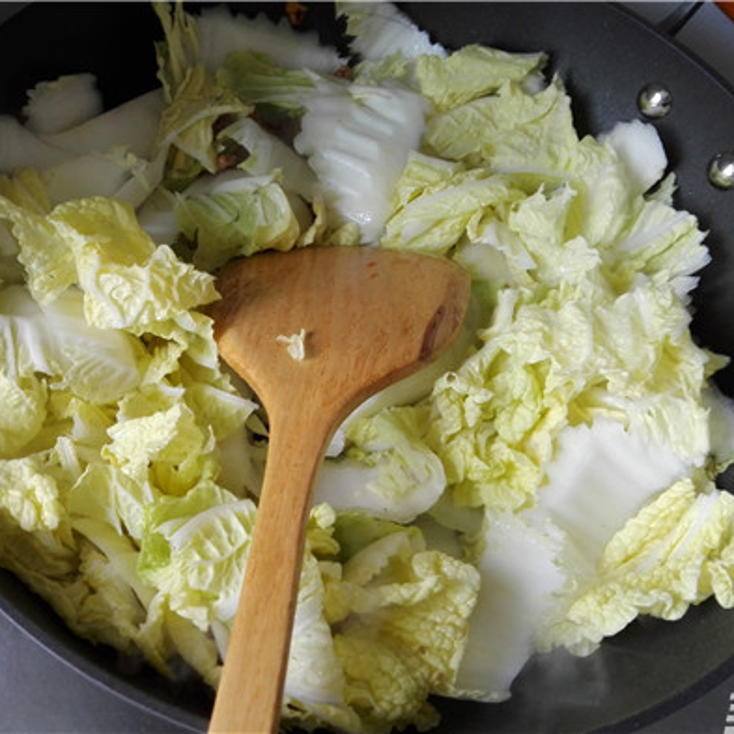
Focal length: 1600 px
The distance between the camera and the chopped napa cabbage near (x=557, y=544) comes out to 0.497 m.
